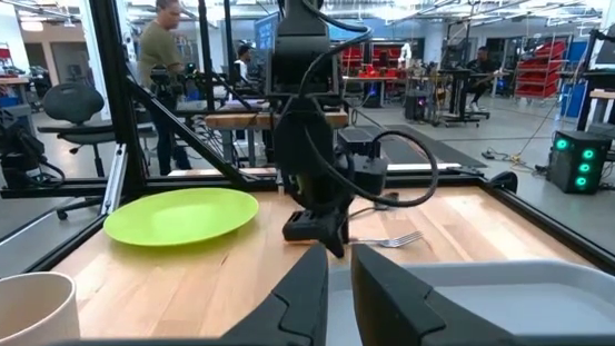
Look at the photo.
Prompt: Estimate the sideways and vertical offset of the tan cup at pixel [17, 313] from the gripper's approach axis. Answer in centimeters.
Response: Move 21.7 cm left and 10.9 cm down.

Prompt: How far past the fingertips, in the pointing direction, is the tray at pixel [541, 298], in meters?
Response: It's 0.233 m.

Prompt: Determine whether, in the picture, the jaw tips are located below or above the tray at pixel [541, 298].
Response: The jaw tips appear above the tray at pixel [541, 298] in the picture.

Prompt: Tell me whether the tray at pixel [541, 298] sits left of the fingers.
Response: No

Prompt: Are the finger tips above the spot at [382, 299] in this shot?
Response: Yes.

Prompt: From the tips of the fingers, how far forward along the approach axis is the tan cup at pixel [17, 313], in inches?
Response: 4.4 in more.

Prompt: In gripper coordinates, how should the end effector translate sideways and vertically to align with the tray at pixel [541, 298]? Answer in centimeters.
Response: You'd move 24.4 cm right and 18.5 cm down.

